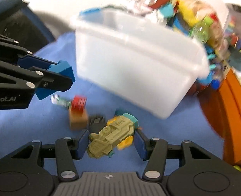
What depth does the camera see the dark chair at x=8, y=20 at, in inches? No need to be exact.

Around 20in.

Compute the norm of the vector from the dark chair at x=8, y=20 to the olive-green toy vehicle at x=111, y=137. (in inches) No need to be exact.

It comes to 32in.

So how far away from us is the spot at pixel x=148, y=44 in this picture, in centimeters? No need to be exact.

I'd estimate 20cm.

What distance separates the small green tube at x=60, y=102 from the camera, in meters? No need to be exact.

Roughly 0.24m from the viewpoint.

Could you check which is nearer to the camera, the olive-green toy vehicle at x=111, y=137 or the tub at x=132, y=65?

Looks like the olive-green toy vehicle.

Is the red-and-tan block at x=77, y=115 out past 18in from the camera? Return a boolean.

False

